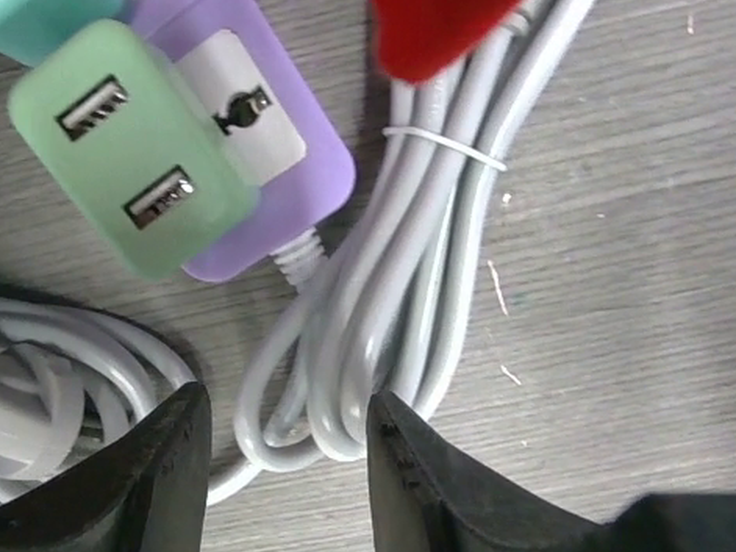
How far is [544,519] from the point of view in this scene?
7.6 cm

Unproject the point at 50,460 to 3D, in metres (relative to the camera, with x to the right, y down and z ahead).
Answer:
(-0.078, 0.045, 0.156)

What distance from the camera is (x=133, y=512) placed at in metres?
0.077

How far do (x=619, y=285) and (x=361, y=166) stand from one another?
0.080m

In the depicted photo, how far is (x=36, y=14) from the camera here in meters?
0.111

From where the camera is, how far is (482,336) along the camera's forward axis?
198mm

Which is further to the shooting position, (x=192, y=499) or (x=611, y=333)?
(x=611, y=333)

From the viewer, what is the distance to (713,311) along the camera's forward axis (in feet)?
0.660

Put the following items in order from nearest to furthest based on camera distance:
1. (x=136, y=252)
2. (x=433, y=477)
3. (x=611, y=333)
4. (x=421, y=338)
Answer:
(x=433, y=477) → (x=136, y=252) → (x=421, y=338) → (x=611, y=333)

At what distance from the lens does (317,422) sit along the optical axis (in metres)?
0.167

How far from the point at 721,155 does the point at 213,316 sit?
145 mm

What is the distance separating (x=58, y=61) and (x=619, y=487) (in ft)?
0.626

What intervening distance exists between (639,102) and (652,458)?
103mm

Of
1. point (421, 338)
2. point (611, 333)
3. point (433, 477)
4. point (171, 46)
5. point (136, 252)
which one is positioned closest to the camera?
point (433, 477)

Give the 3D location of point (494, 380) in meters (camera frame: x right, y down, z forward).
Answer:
(0.036, 0.031, 0.201)

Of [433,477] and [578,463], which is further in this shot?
[578,463]

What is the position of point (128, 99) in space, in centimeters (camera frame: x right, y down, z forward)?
(-3.9, -2.9, 10.8)

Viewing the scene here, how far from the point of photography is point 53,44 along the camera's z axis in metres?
0.124

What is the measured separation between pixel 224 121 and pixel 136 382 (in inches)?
2.89

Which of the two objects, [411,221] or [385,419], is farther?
[411,221]

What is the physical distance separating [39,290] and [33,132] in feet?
0.308

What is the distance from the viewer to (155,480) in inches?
3.39

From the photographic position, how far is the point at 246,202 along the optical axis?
11.6 cm
